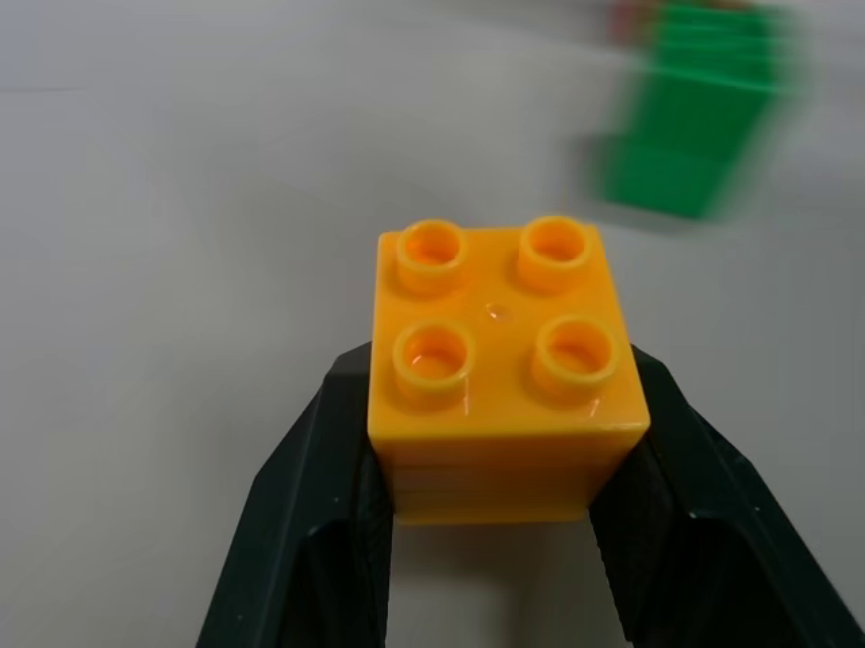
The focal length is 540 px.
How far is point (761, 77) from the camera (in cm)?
11.4
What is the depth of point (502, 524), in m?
0.083
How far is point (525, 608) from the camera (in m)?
0.079
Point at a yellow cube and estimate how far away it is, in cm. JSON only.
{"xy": [508, 411], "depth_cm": 6.4}
